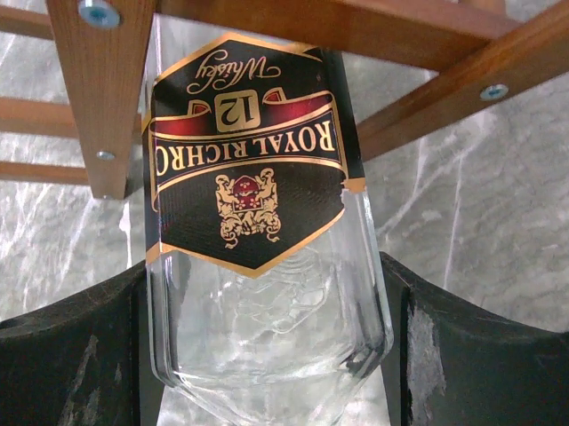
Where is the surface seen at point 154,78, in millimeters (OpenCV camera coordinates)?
(-37, -39, 111)

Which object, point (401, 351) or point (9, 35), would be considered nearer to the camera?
point (401, 351)

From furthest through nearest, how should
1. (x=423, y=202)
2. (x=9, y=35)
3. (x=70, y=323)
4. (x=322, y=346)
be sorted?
(x=9, y=35) → (x=423, y=202) → (x=322, y=346) → (x=70, y=323)

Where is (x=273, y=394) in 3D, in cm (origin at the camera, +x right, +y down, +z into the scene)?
(-0.3, 4.7, 10.0)

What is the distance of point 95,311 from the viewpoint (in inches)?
3.35

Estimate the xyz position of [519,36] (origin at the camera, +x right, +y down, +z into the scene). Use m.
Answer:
(0.059, -0.045, 0.095)

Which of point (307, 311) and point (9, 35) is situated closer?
point (307, 311)

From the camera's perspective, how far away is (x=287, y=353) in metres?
0.100

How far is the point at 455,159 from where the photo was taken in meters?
0.192

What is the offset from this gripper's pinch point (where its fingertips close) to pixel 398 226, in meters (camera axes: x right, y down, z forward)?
(0.061, -0.011, 0.049)

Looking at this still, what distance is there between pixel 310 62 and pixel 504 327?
0.083 metres

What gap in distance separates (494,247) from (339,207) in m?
0.114

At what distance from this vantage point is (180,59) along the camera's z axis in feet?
0.365

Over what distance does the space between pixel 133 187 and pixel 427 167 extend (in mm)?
197

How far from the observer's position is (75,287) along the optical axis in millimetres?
287

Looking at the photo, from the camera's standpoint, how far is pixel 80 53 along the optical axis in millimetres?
100

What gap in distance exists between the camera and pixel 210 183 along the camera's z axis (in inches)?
4.11

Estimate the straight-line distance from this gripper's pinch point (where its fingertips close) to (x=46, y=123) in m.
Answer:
0.113

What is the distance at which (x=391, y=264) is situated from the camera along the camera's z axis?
12.1cm

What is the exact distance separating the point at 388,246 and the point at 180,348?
13.0cm

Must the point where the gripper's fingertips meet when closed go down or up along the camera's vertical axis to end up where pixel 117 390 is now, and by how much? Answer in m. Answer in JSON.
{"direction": "down", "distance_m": 0.025}

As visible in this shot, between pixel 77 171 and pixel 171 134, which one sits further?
pixel 77 171

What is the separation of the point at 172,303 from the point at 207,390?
2.3cm

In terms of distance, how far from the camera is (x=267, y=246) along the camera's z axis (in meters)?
0.102

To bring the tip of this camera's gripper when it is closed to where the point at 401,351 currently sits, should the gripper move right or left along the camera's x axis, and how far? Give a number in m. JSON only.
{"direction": "right", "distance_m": 0.034}

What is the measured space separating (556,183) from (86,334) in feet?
0.635

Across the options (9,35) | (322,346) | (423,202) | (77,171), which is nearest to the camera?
(322,346)
